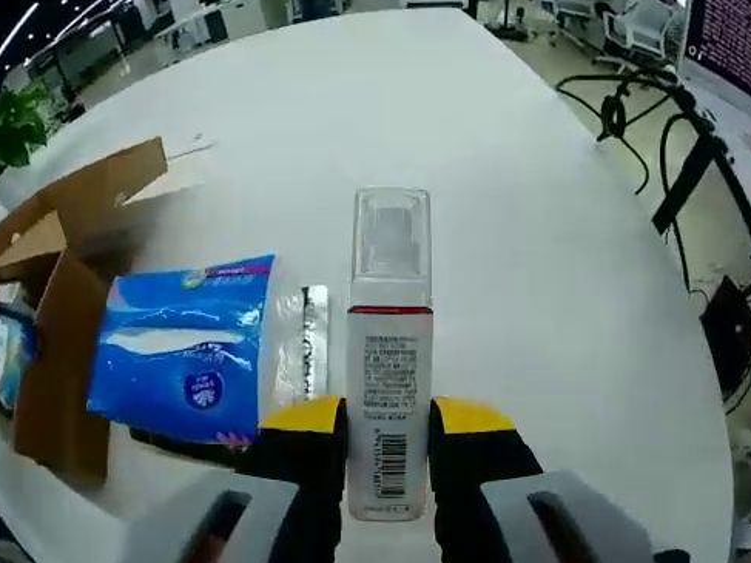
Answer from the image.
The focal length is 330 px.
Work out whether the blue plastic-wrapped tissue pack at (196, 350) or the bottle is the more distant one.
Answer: blue plastic-wrapped tissue pack
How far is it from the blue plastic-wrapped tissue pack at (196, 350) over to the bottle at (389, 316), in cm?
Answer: 10
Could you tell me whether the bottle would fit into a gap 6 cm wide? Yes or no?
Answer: yes
